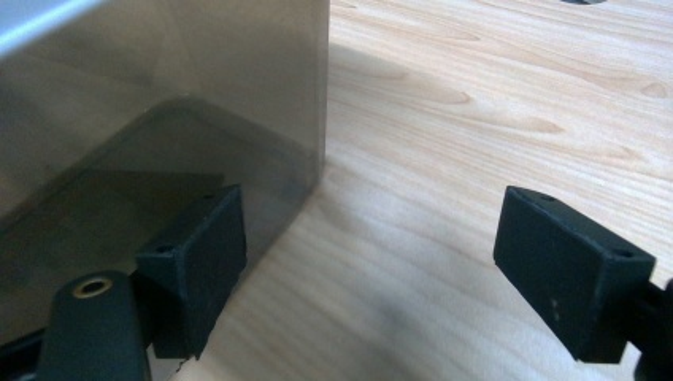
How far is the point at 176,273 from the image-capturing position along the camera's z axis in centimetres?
6.5

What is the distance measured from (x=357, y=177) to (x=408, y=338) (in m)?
0.078

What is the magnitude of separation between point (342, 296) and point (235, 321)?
1.69 inches

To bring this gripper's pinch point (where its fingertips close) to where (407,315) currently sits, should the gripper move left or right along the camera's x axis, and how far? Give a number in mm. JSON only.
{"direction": "right", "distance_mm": 19}

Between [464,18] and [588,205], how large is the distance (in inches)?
6.56

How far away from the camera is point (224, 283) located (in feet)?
0.279

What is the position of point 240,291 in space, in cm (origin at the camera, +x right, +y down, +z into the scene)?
(-3.9, 4.2, 14.2)

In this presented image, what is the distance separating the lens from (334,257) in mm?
148

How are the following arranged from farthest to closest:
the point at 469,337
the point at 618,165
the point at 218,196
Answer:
the point at 618,165
the point at 469,337
the point at 218,196

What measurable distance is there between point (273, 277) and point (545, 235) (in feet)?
0.336

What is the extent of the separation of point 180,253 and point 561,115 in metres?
0.206

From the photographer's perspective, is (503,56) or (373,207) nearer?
(373,207)

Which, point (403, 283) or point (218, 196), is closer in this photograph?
point (218, 196)

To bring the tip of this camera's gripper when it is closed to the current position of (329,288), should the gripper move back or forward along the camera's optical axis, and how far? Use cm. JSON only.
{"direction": "forward", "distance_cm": 2.8}

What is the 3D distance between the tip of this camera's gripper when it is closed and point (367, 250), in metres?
0.042

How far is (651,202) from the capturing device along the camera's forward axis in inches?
6.13

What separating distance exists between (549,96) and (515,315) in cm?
13.6

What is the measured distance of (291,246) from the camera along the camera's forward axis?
152mm

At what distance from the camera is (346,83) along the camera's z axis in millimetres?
216

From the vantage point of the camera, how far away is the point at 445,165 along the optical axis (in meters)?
0.174

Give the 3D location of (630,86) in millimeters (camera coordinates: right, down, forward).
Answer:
(173, -61, 201)

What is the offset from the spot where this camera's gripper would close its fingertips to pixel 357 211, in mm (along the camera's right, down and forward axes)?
(1, 4, 48)

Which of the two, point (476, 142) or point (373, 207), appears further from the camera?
point (476, 142)

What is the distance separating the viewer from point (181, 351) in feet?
0.228

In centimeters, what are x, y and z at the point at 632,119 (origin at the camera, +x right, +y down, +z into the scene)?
(16.1, -3.8, 18.6)

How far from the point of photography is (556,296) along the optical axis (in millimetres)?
77

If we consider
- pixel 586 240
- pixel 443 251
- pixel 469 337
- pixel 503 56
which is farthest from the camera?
pixel 503 56
